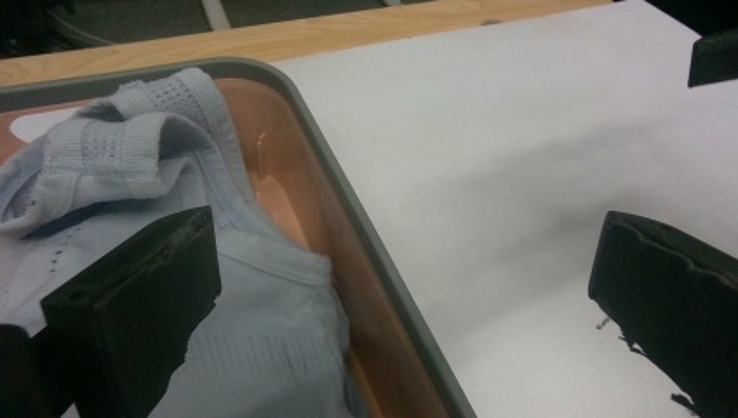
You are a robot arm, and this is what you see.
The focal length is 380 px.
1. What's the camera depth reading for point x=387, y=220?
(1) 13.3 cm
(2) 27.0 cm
2
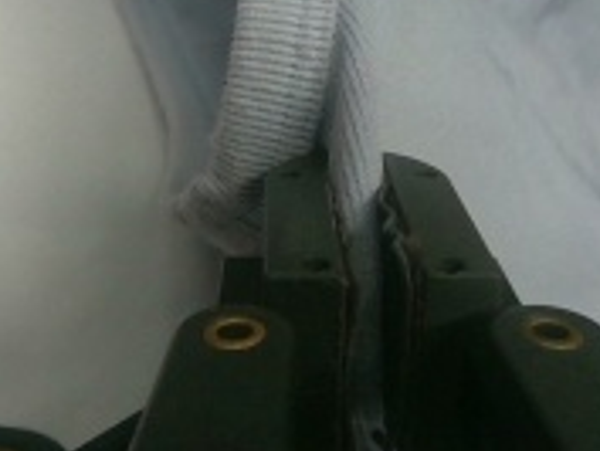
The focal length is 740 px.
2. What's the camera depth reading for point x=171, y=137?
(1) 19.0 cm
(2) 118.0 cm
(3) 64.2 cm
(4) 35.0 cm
1
